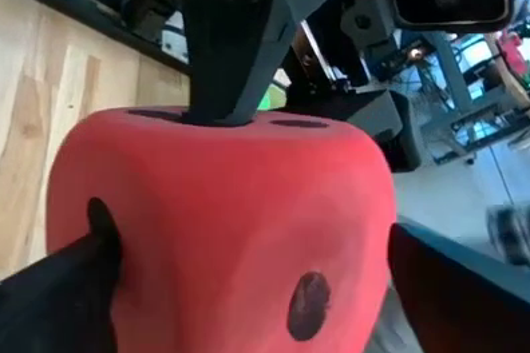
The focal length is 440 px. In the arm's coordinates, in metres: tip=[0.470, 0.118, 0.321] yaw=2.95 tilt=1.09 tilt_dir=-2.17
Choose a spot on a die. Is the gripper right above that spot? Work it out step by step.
Die: at (225, 245)
Spot straight below the gripper: (265, 249)
Offset right in the picture ≈ -0.021 m
Offset up in the picture ≈ -0.010 m
Picture right, in the arm's axes = (cos(yaw), sin(yaw)) = (cos(2.95), sin(2.95)) = (-0.982, 0.190)
Picture up, in the arm's axes = (-sin(yaw), cos(yaw)) = (-0.190, -0.982)
Move = offset right × picture right + offset up × picture up = -0.021 × (-0.982, 0.190) + (-0.010) × (-0.190, -0.982) = (0.023, 0.006) m
Goal = tip + move = (0.470, 0.118) + (0.023, 0.006) = (0.493, 0.124) m
Distance to move = √(0.023² + 0.006²) = 0.024 m
Lined up (within 0.02 m)? 0.024 ≥ 0.02, so no
